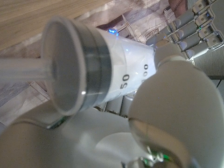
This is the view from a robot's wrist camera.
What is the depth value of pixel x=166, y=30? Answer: Around 19.7cm
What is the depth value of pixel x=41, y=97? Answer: Around 47.9cm
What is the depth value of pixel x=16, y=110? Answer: Around 46.8cm
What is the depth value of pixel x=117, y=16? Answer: Around 63.2cm
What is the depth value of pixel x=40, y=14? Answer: Around 35.6cm
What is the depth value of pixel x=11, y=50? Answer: Around 43.8cm
